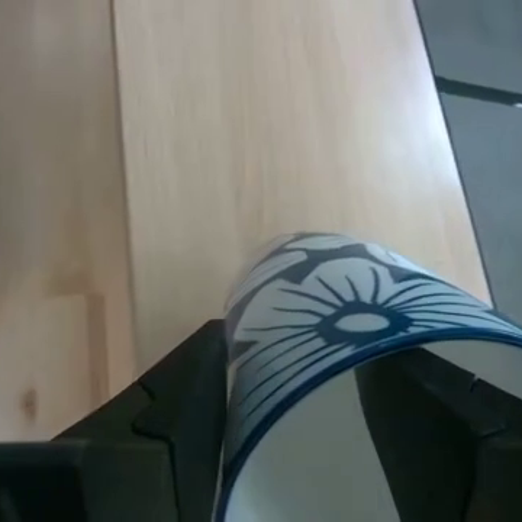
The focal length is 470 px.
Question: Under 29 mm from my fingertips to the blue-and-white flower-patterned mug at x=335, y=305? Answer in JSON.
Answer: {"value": true}

